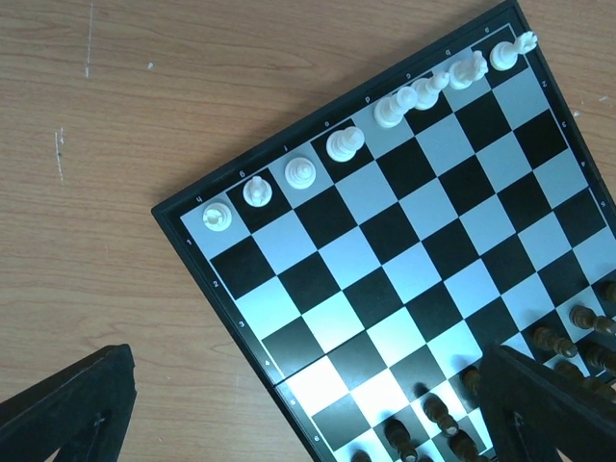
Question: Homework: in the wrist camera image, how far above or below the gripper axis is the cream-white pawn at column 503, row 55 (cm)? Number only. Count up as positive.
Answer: +7

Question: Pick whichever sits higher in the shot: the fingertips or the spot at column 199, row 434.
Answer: the fingertips

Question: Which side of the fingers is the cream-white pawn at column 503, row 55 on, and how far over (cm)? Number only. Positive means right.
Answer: +13

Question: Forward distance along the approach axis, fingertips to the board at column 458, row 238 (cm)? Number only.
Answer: 16

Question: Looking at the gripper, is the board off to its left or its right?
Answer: right

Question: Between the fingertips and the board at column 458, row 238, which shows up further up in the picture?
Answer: the board at column 458, row 238

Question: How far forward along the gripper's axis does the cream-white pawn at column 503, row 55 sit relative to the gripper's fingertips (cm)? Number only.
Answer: 20

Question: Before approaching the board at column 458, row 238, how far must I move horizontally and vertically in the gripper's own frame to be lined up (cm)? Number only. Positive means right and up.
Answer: +10, -4

